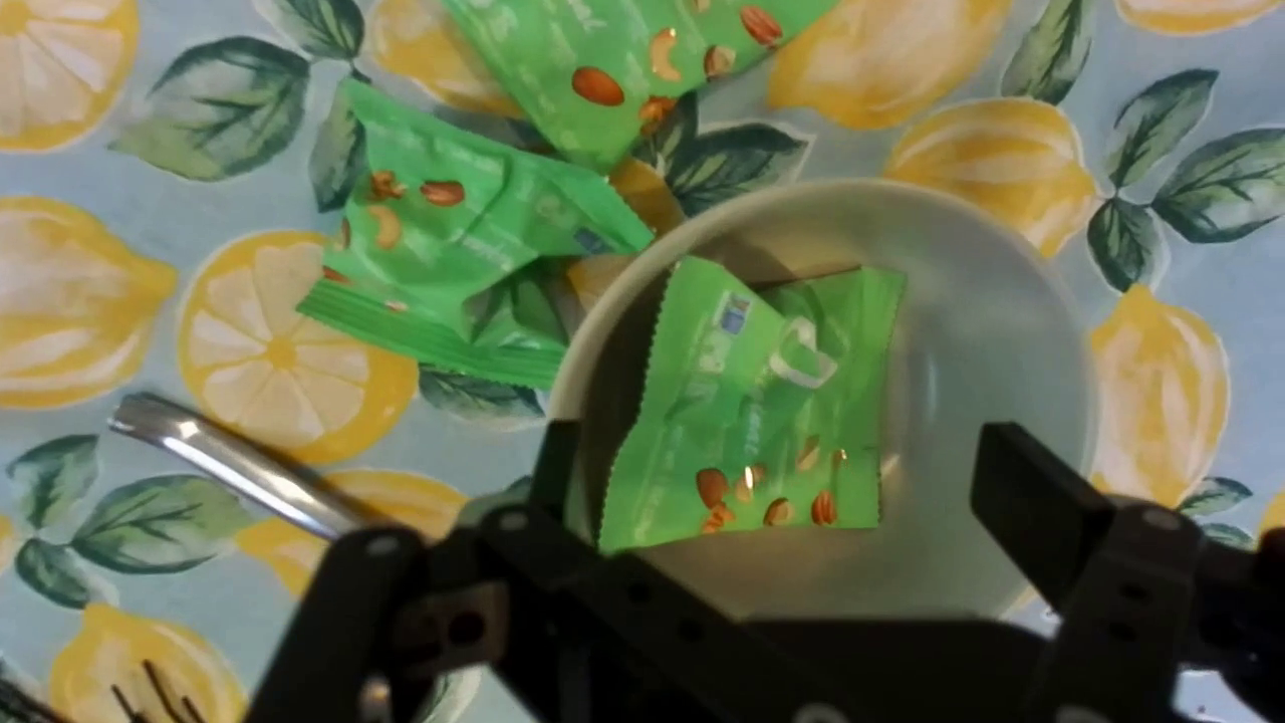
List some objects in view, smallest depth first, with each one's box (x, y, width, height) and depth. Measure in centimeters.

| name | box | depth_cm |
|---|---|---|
| green snack packet | [299, 80, 354, 309] | 20.0 |
| green snack packet | [444, 0, 393, 171] | 20.5 |
| green snack packet | [599, 258, 306, 294] | 20.7 |
| white bowl | [550, 180, 547, 437] | 21.4 |
| silver metal utensil | [108, 394, 254, 145] | 24.4 |

